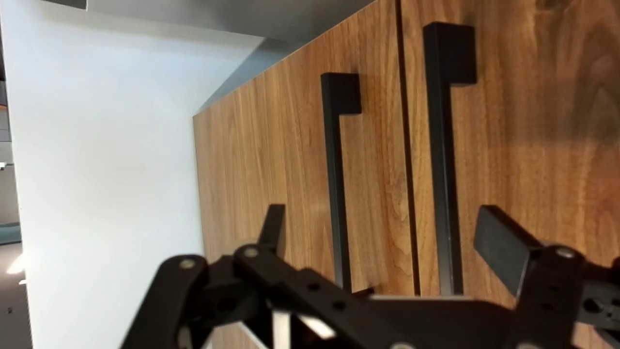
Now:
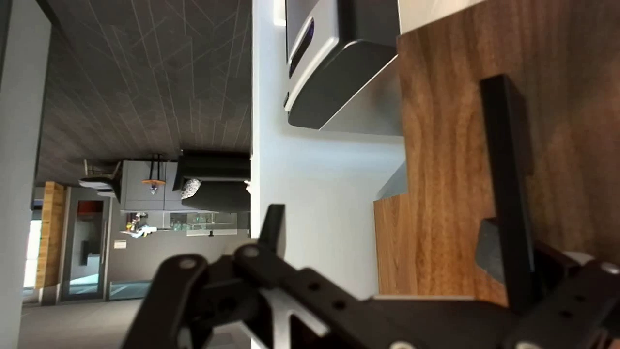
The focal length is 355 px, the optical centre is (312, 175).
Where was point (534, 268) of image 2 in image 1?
on the gripper
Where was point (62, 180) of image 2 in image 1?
out of view
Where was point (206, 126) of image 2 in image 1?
hidden
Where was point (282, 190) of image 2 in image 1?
[51, 101]
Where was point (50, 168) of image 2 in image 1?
out of view
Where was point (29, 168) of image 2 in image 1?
out of view
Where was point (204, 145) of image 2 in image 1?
hidden
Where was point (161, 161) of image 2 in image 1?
out of view
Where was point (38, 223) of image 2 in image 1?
out of view
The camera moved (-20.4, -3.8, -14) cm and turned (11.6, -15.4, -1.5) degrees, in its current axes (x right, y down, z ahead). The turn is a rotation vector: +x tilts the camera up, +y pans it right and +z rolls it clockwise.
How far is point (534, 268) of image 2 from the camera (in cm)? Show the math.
Same point in image 1: it moves with the camera, so can't triangulate
Depth ≈ 9.8 cm
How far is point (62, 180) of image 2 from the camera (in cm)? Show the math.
Same point in image 1: out of view, so can't triangulate
Depth ≈ 667.8 cm
